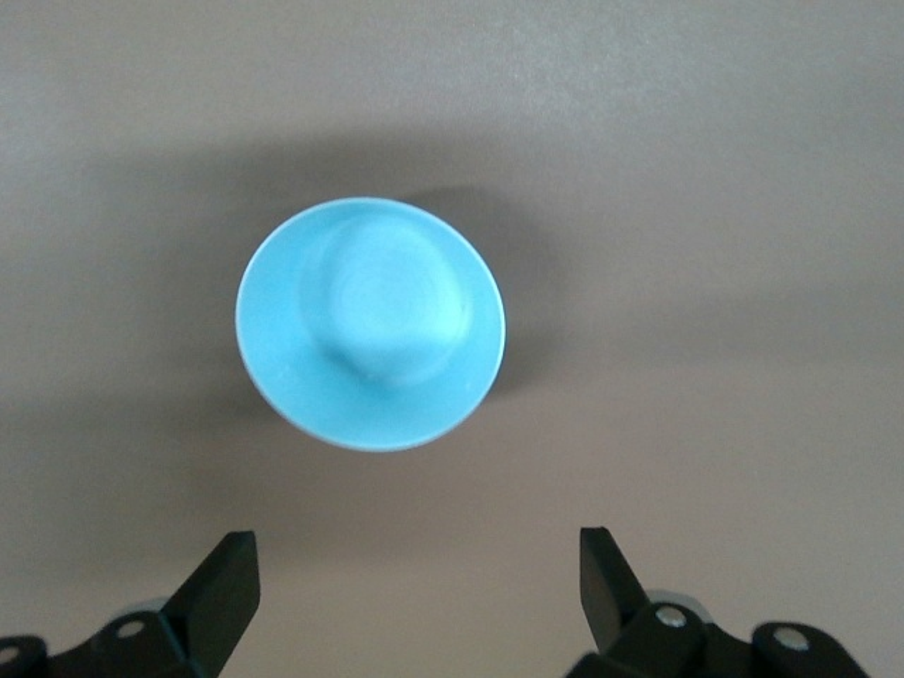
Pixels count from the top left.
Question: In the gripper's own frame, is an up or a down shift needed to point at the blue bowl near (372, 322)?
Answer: Up.

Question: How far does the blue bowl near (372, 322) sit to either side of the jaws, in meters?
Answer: 0.032 meters to the left.

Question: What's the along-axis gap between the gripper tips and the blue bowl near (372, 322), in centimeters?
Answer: 13.4 centimeters.

